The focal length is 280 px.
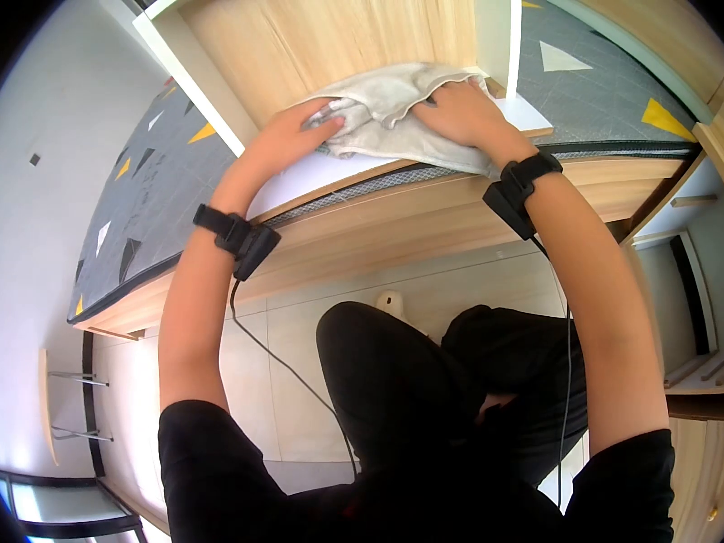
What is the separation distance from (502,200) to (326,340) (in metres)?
0.355

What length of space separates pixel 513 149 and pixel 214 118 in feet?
0.993

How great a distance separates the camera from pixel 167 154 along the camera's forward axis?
23.23 inches

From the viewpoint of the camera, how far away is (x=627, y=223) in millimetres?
462

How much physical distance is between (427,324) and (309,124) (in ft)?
1.823

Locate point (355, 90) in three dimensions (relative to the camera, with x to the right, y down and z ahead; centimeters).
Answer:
(-1.0, -21.2, 27.7)

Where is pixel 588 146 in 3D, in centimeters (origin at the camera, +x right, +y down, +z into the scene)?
(28.3, -16.7, 23.9)

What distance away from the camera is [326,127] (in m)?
0.286

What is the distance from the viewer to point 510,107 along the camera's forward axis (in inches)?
11.19

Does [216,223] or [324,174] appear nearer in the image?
[216,223]

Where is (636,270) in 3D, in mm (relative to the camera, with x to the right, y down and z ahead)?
(626, -18, 404)

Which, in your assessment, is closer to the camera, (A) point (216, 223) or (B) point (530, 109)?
(A) point (216, 223)

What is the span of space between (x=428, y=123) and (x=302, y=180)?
0.509 feet

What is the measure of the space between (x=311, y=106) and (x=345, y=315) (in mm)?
331

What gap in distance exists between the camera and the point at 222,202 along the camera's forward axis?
24.9cm

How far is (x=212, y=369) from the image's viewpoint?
24.4cm

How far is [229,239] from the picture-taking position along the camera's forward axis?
0.253 meters

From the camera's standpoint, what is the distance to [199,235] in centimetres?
23.5

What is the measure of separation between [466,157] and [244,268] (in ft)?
0.903

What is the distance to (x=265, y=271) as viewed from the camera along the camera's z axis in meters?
0.520
